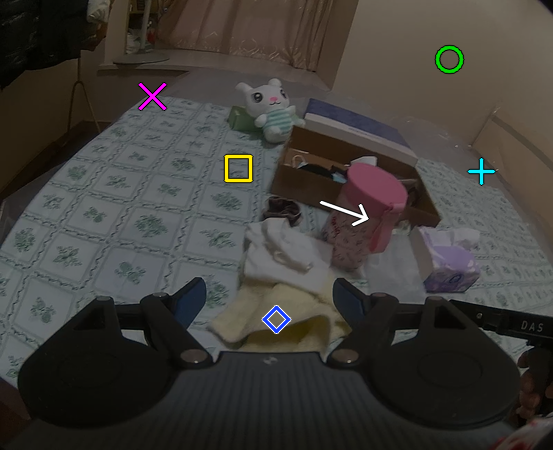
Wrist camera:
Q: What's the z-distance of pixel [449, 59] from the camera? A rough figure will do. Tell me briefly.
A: Maybe 44in.
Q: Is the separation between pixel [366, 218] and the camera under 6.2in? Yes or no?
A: no
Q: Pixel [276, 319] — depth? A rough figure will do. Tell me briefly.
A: Pixel [276, 319] sits about 9in away.
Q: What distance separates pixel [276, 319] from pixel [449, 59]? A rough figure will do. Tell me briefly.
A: Estimated: 73in.
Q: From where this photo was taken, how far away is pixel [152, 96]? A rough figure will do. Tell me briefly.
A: The depth is 28in.
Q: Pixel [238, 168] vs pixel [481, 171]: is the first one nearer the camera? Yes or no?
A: yes
